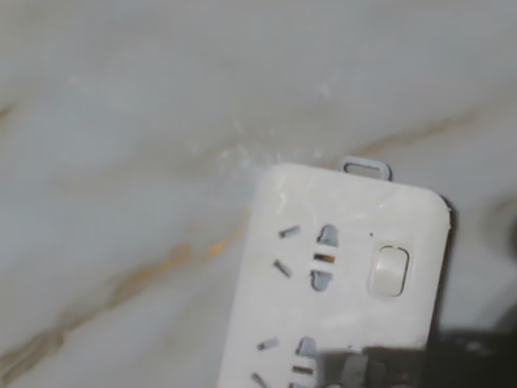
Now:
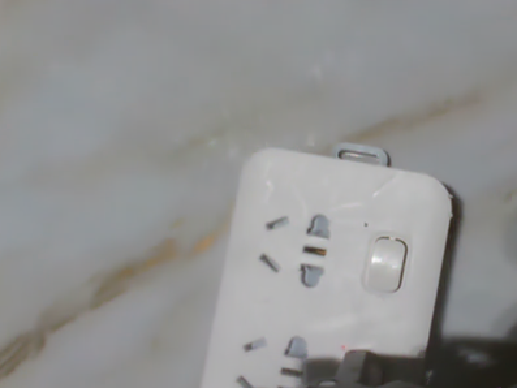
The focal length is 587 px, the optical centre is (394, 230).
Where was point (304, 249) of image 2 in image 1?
[314, 256]
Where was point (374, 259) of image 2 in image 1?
[378, 266]
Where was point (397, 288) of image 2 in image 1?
[400, 292]
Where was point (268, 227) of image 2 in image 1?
[281, 235]
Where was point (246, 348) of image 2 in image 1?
[260, 347]
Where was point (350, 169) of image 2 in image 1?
[357, 184]
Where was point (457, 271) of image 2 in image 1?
[452, 276]
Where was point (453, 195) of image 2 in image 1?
[451, 208]
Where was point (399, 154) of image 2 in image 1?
[400, 167]
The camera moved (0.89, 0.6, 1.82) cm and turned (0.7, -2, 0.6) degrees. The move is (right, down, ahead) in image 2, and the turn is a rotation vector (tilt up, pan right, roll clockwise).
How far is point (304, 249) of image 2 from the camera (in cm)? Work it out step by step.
In image 1: (314, 256)
Lens distortion: small
Corrected for the turn = (314, 256) rotated by (-0.7, 2, -0.6) degrees = (335, 264)
Parallax in x = 335 − 304 = 31 px
Pixels from centre = 335 − 394 = -59 px
Depth = (focal length × move right − pixels from centre × move ahead) / parallax = (587 × 0.89 − (-59) × 1.82) / 31 = (522.43 − (-107.38)) / 31 = 629.81 / 31 = 20.3 cm
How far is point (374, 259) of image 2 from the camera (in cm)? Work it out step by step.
In image 1: (378, 266)
Lens distortion: small
Corrected for the turn = (378, 266) rotated by (-0.7, 2, -0.6) degrees = (399, 273)
Parallax in x = 399 − 374 = 25 px
Pixels from centre = 399 − 394 = 5 px
Depth = (focal length × move right − pixels from centre × move ahead) / parallax = (587 × 0.89 − 5 × 1.82) / 25 = (522.43 − 9.1) / 25 = 513.33 / 25 = 20.5 cm
